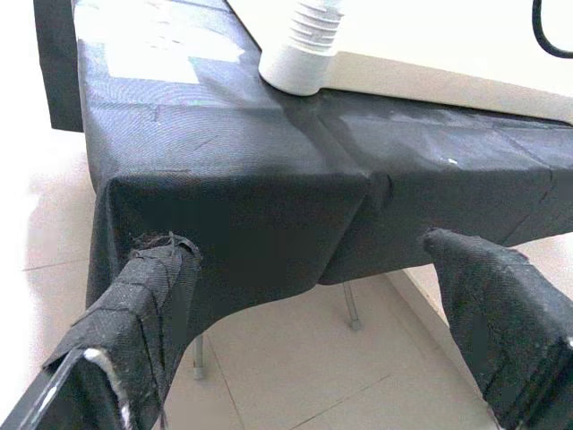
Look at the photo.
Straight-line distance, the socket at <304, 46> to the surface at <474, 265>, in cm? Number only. 21.9
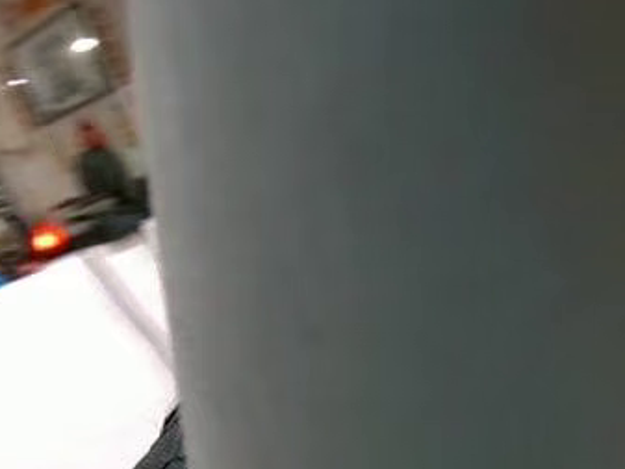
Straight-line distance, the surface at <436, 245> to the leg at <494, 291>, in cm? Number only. 0.4
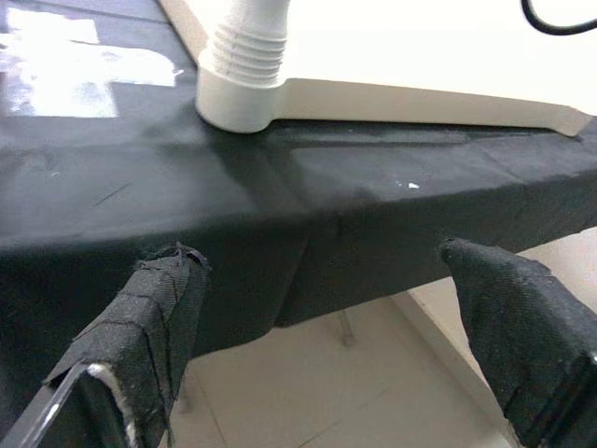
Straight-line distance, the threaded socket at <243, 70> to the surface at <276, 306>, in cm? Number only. 14.4
